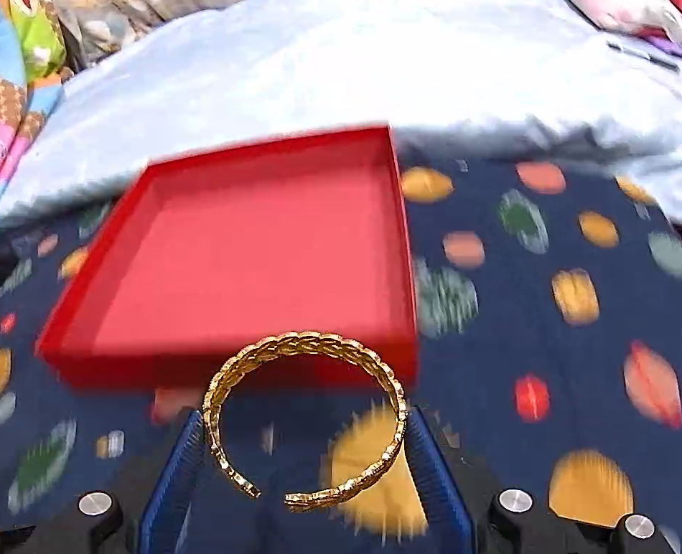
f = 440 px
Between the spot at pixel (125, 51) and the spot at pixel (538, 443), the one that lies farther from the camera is the spot at pixel (125, 51).
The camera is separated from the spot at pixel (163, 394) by 0.260 meters.
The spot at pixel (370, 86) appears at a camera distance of 0.489 meters.
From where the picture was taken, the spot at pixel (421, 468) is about 0.099 meters away.
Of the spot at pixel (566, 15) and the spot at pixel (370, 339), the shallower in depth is the spot at pixel (370, 339).
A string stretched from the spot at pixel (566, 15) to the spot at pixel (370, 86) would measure 0.625 meters.
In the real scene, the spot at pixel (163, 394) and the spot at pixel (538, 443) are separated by 0.224 meters, point to point.
